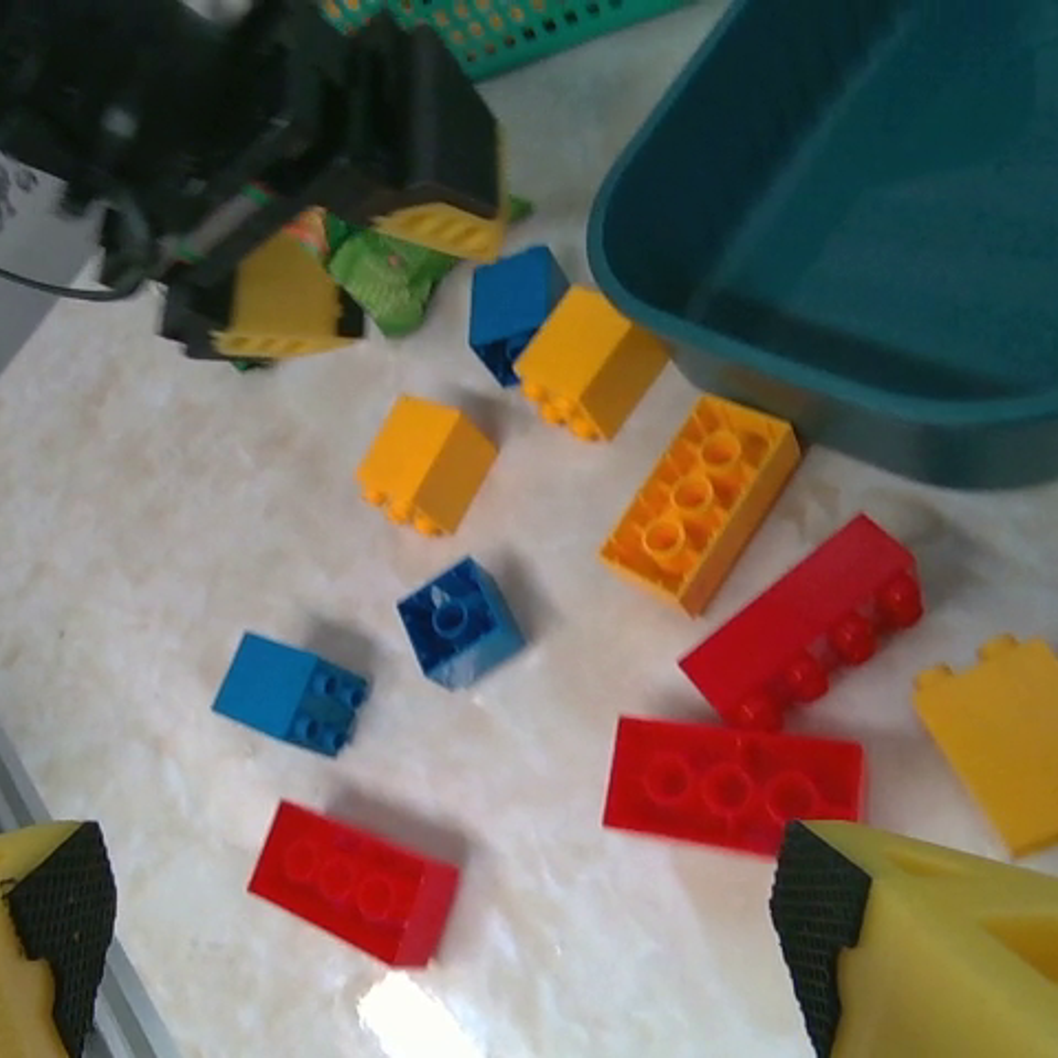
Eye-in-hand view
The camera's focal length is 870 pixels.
breadth of the red brick: 0.033 metres
the red brick measured length: 0.067 metres
the red brick camera depth: 0.268 metres
